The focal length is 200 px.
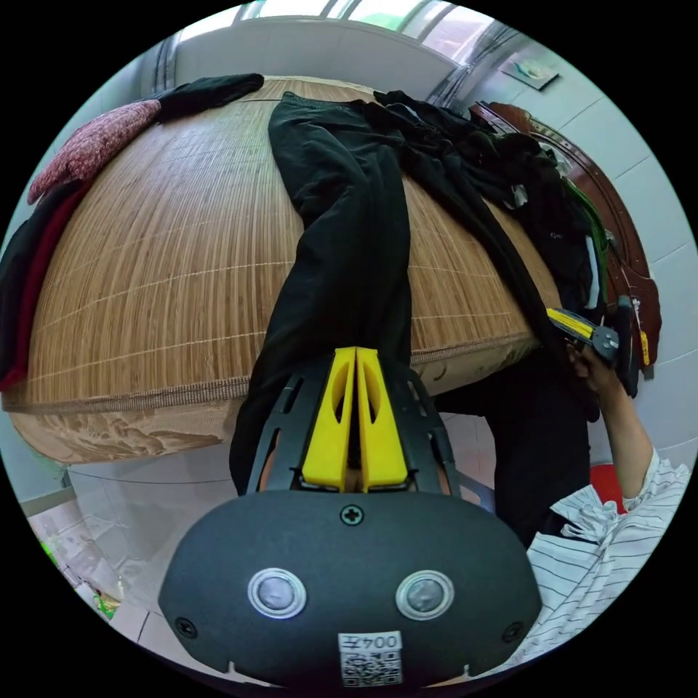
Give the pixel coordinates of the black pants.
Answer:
(349, 219)

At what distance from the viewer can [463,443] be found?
100.5 cm

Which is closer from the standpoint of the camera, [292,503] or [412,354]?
[292,503]

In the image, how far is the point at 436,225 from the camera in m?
0.303

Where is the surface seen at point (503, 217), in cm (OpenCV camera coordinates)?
(48.5, -44.3, 45.9)

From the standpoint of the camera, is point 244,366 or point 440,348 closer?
point 244,366

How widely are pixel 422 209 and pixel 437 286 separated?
17.3 cm

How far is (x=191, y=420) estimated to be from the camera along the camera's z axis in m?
0.159

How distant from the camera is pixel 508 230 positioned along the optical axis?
0.440 m

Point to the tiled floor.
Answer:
(115, 509)

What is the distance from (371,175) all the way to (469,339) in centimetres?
27.9

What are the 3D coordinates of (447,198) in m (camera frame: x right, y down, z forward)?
(0.193, -0.319, 0.318)

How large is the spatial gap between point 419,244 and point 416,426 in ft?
0.939

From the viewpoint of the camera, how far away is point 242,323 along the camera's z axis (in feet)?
0.565

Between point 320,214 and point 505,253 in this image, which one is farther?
point 505,253

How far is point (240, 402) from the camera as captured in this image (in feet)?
0.542

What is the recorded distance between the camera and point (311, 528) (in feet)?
0.140

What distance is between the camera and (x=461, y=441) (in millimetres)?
1001
